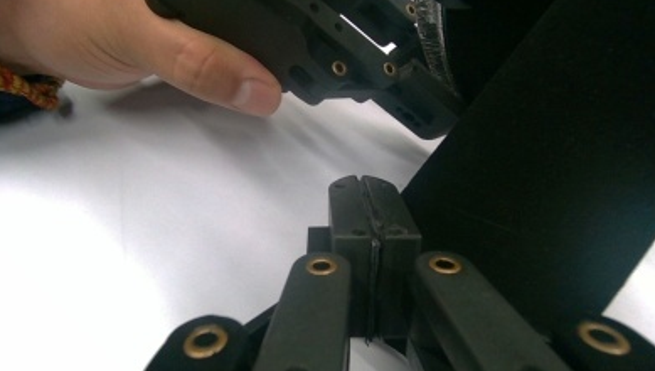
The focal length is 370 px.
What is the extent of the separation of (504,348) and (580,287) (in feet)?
0.17

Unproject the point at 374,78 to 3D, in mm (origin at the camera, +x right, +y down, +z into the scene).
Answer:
(16, -37, 126)

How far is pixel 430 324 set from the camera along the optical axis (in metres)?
0.06

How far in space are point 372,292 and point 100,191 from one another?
5.46 inches

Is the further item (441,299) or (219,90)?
(219,90)

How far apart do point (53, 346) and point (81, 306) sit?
0.55 inches

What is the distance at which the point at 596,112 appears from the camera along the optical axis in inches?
3.88

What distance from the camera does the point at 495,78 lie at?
0.344ft

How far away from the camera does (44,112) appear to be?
189 millimetres

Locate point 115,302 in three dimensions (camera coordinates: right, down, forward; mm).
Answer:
(-76, 42, 131)

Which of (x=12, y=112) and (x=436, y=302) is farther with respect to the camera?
(x=12, y=112)

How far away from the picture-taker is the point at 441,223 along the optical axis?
9.4 centimetres

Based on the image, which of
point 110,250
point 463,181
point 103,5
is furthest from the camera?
point 110,250

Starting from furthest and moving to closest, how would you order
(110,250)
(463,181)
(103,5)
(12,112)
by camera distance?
(12,112) > (110,250) > (103,5) > (463,181)

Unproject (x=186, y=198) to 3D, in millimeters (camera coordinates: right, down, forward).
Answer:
(-62, 6, 160)

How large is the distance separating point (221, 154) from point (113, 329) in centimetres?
8.6

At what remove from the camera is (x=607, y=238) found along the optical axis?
3.98 inches

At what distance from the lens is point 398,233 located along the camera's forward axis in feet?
0.24

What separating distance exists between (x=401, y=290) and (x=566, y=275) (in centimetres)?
4.4

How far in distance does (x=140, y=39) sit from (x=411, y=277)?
0.361 ft

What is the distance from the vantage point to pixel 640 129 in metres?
0.10

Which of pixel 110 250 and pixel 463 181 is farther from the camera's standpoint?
pixel 110 250

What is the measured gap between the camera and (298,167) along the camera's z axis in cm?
17.4
